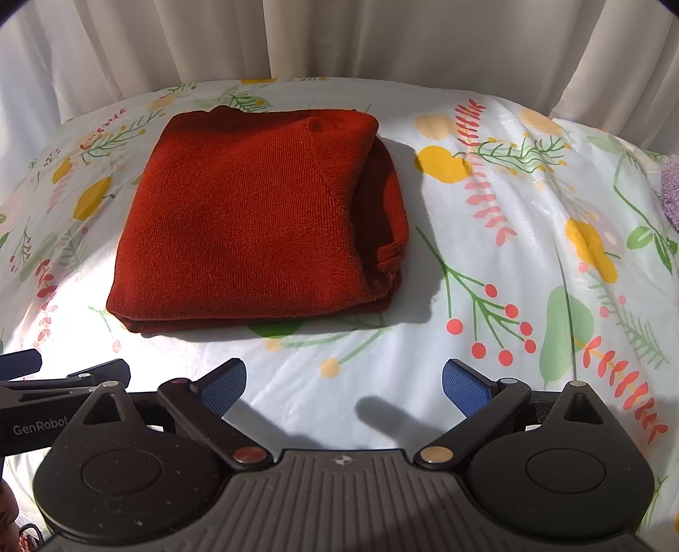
How far does the camera sit from the spot at pixel (556, 208)?
A) 0.085 metres
B) 0.256 metres
C) 0.049 metres
D) 0.147 metres
Answer: B
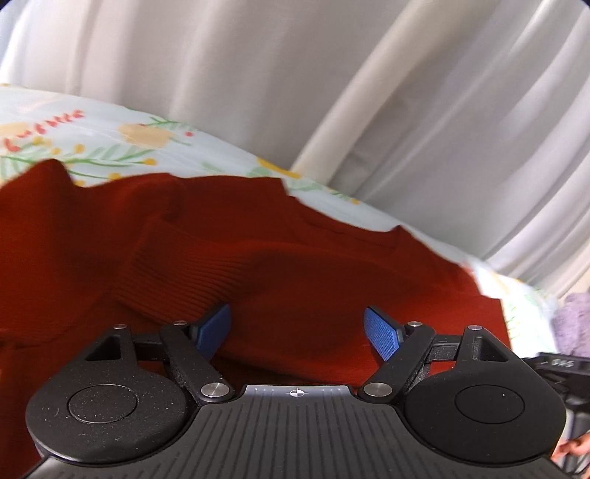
How far does the camera sit from the spot at pixel (265, 36)?
A) 0.245 metres
B) 0.534 metres
Answer: A
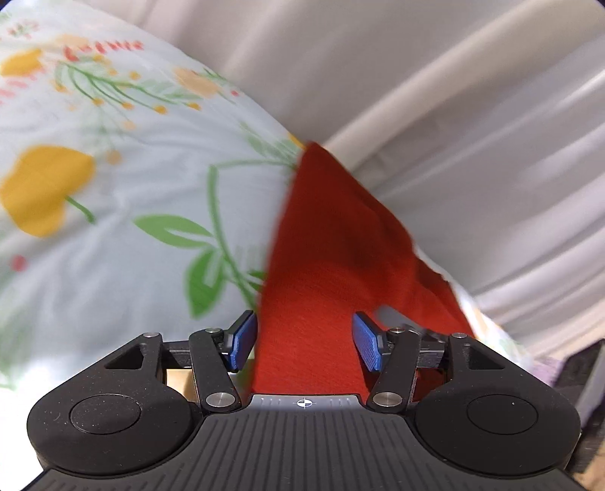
How far does the camera sit from the spot at pixel (211, 82)?
A) 0.290 metres
B) 0.196 metres
Answer: A
